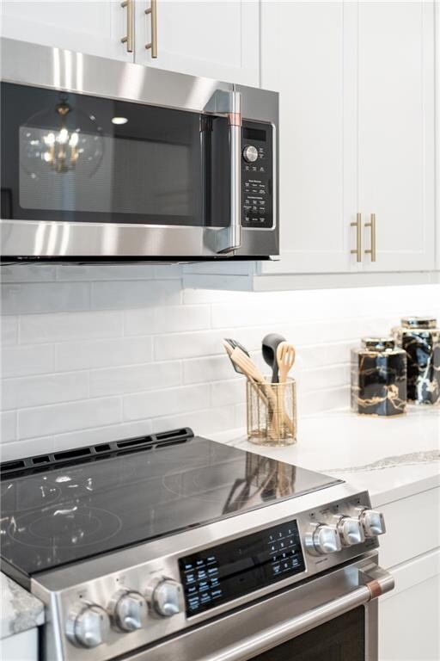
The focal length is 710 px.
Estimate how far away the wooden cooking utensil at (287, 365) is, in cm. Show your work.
Edge pixels: (284, 341), (284, 383)
Real size ≈ 11.5 cm
Apparent size = 383 - 341 = 42 px
Depth = focal length · real size / apparent size = 710 · 11.5 / 42 = 194.4 cm
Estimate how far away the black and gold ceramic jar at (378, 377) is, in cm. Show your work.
Edge pixels: (378, 338), (378, 416)
Real size ≈ 25.1 cm
Apparent size = 416 - 338 = 78 px
Depth = focal length · real size / apparent size = 710 · 25.1 / 78 = 228.5 cm
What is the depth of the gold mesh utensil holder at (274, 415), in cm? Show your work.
Edge pixels: (271, 383), (271, 445)
Real size ≈ 16.8 cm
Apparent size = 445 - 383 = 62 px
Depth = focal length · real size / apparent size = 710 · 16.8 / 62 = 192.4 cm
